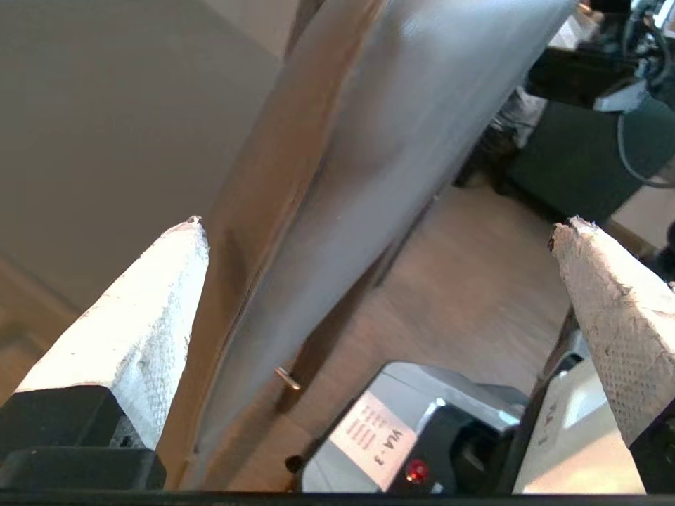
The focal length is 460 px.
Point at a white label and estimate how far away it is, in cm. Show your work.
Position in the image: (373, 438)
Edge pixels: (346, 414), (402, 464)
Apparent size = √((402 - 346)² + (464 - 414)²) = 75 px
True size ≈ 10.1 cm
Depth = focal length · true size / apparent size = 460 · 10.1 / 75 = 61.9 cm
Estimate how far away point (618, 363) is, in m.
0.10
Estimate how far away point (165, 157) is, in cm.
39.2
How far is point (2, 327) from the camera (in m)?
0.80
